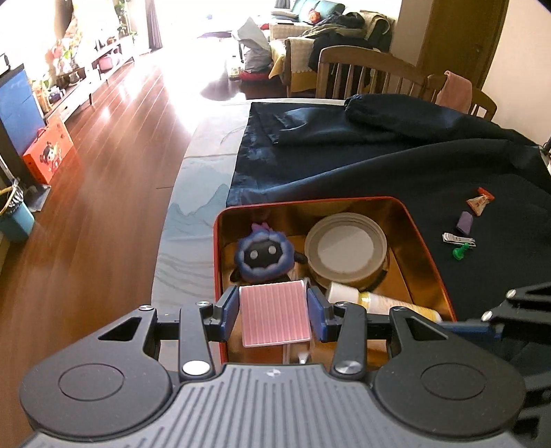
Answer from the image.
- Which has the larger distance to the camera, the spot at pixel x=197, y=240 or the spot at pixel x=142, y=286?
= spot at pixel x=142, y=286
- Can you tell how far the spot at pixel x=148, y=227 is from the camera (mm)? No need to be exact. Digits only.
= 1211
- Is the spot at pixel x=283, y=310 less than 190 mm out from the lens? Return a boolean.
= true
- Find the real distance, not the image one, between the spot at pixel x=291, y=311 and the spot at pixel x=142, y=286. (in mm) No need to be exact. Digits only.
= 1081
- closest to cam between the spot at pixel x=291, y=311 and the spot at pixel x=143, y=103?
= spot at pixel x=291, y=311
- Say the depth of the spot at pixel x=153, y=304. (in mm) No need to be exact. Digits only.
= 225
